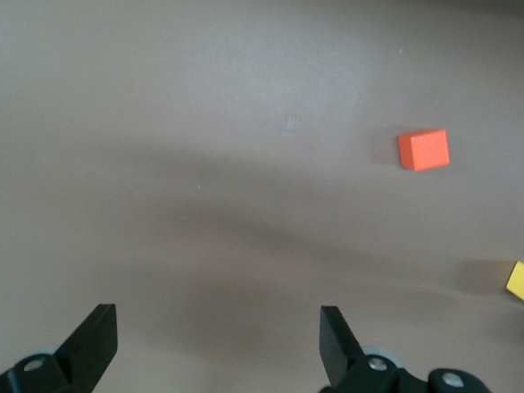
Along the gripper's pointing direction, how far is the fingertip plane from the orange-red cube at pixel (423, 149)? Roughly 13.2 in
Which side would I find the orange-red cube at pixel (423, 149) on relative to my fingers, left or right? Right
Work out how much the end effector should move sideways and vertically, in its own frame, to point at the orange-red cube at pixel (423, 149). Right: 10.6 in and up: 3.2 in
